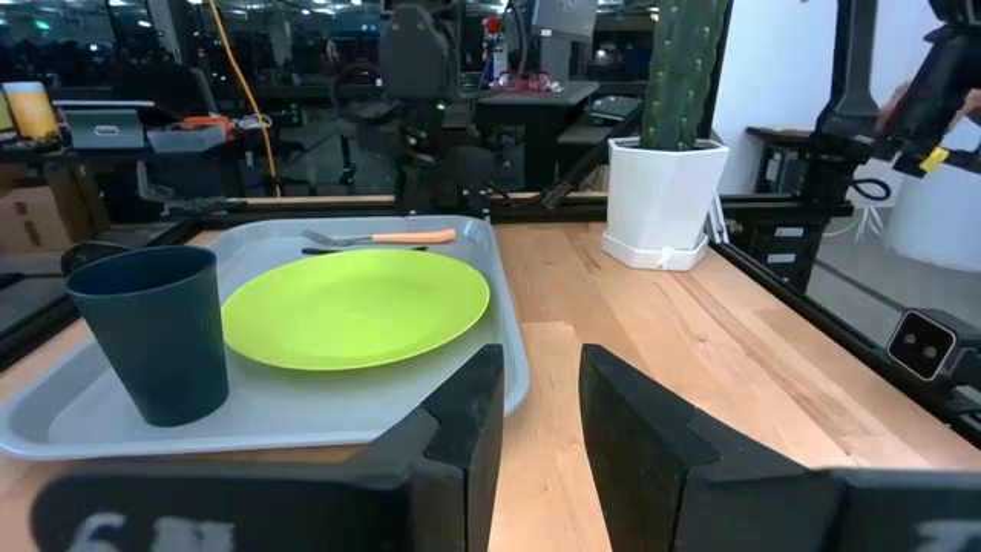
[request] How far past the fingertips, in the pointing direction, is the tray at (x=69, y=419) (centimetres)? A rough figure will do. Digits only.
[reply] 19
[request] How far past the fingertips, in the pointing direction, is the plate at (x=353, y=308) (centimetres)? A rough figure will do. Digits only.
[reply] 35
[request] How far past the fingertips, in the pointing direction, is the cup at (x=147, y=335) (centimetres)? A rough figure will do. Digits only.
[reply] 17
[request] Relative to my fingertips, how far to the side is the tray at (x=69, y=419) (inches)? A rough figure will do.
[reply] 12 to the left
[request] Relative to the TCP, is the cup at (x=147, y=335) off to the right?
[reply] no
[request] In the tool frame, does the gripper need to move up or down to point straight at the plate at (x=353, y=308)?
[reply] down
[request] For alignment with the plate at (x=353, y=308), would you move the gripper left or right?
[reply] left
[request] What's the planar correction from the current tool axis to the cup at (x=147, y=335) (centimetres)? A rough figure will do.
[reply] 22 to the left, 8 down
